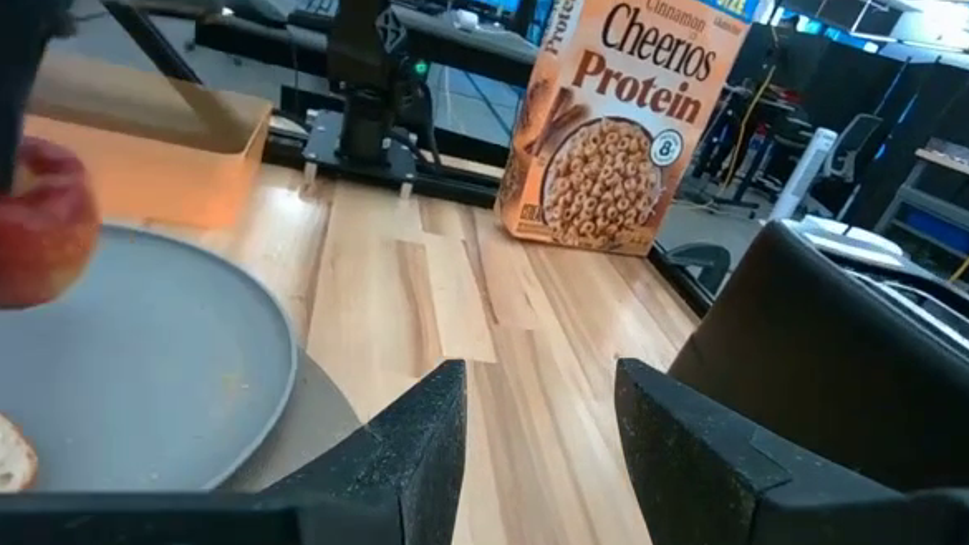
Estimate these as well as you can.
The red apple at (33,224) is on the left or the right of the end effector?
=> left
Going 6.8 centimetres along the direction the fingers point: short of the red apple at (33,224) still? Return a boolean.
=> true
